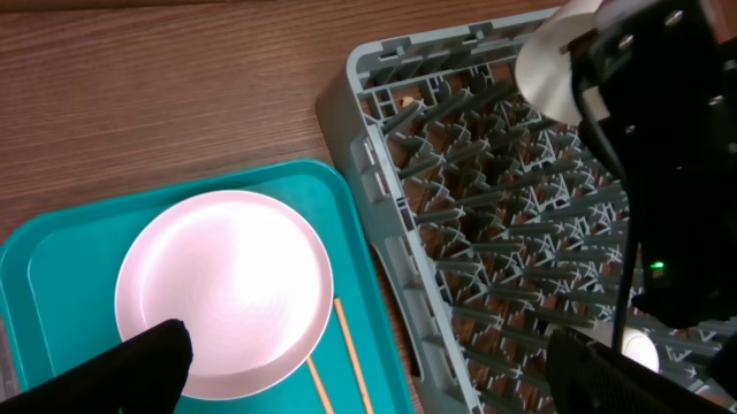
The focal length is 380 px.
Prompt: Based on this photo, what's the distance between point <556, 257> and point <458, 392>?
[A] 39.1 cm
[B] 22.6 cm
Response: B

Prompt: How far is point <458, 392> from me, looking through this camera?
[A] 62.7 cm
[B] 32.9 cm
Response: B

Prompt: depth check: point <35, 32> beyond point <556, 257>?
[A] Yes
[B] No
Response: B

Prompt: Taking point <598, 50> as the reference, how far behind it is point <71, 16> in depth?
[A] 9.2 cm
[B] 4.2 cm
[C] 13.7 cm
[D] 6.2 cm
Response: C

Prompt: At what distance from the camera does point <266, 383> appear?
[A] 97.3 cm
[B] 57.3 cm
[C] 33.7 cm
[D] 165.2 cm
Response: C

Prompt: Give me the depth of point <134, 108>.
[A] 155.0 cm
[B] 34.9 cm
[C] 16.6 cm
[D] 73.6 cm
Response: B

